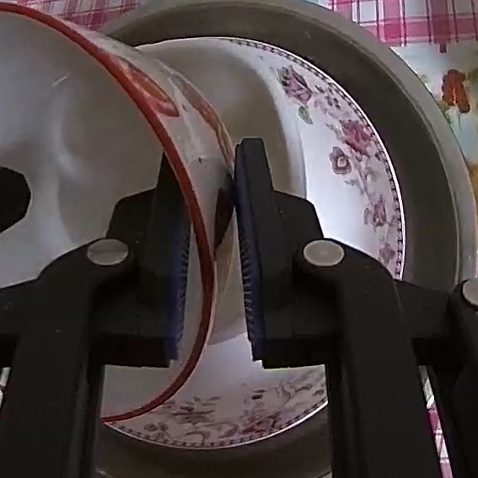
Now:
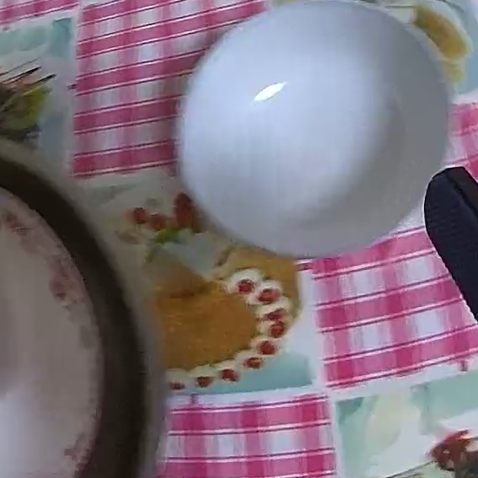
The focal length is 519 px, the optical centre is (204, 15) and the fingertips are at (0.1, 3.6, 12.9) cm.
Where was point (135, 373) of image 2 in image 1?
[446, 243]
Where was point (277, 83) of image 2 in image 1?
out of view
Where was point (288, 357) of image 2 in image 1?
out of view
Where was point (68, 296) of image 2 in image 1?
[356, 168]
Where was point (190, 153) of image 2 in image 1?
out of view
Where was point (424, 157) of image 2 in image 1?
out of view
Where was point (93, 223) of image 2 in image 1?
[404, 85]
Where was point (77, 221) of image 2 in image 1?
[387, 81]
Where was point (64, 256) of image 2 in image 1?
[363, 122]
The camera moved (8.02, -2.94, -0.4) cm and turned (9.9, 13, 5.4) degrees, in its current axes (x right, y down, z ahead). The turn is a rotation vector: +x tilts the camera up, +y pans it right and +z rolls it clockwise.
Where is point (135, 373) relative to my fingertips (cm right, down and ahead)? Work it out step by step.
Same point in image 1: (446, 243)
Lens distortion: too large to triangulate
Estimated depth: about 15.3 cm
Right of the camera: about -2.5 cm
Down from the camera: about 12.8 cm
From the fingertips = (right, down, depth) - fingertips = (-2.5, 12.8, 15.3) - (0.1, 3.6, 12.9) = (-2.6, 9.2, 2.4) cm
Would the fingertips close on that exact spot? no
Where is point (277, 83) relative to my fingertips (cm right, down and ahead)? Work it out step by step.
Same point in image 1: out of view, so can't triangulate
Estimated depth: about 23.8 cm
Right of the camera = (x - centre x) * depth / focal length = (277 - 204) * 23.8 / 519 = 3.3 cm
Down from the camera = (y - centre y) * depth / focal length = (83 - 15) * 23.8 / 519 = 3.1 cm
From the fingertips = (right, down, depth) - fingertips = (3.3, 3.1, 23.8) - (0.1, 3.6, 12.9) = (3.2, -0.5, 10.9) cm
Would the fingertips close on that exact spot? no
